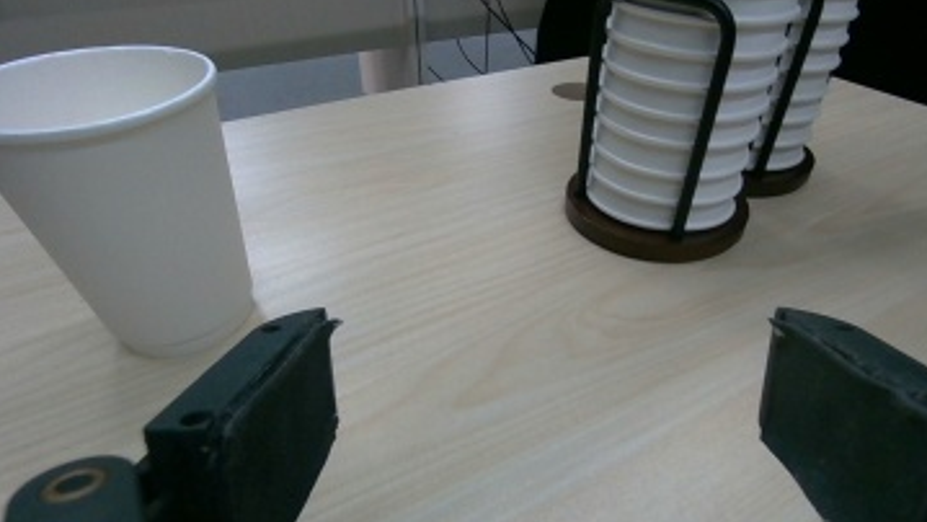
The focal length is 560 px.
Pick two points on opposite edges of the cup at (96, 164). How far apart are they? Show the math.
True span: about 12.3 cm
Edges: (77, 49), (126, 345)
Span in the image = sqrt((126 - 77)^2 + (345 - 49)^2) = 300 px
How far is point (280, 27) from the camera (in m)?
1.489
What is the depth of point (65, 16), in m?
1.292
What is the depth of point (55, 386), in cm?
22.7
